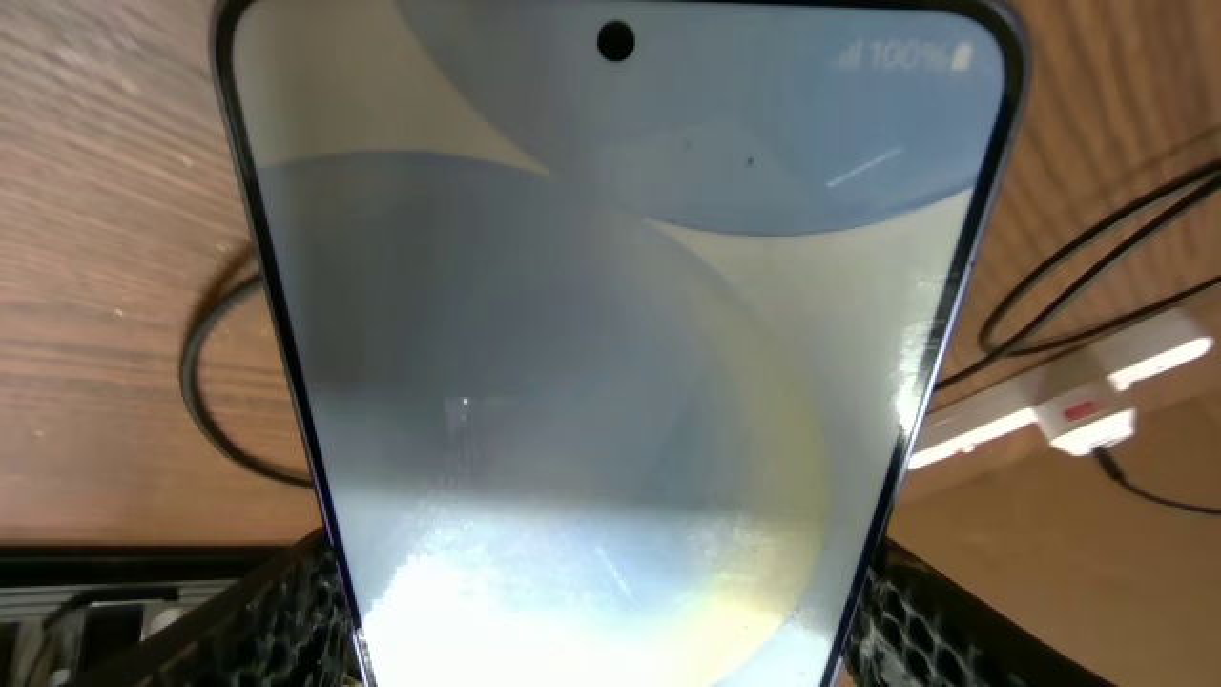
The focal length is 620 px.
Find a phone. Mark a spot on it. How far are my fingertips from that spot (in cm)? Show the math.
Where the fingertips would meet: pixel (606, 564), depth ≈ 9.5 cm
Phone: pixel (620, 208), depth ≈ 6.4 cm
Forward = object depth − fingertip depth = 6.4 − 9.5 = -3.1 cm
Right of the fingertips ≈ 0.2 cm
Down from the fingertips ≈ -4.8 cm
Total distance = √(forward² + right² + down²) = √((-3.1)² + 0.2² + (-4.8)²) = 5.7 cm
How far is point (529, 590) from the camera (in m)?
0.088
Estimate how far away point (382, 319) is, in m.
0.071
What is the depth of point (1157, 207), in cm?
26.5
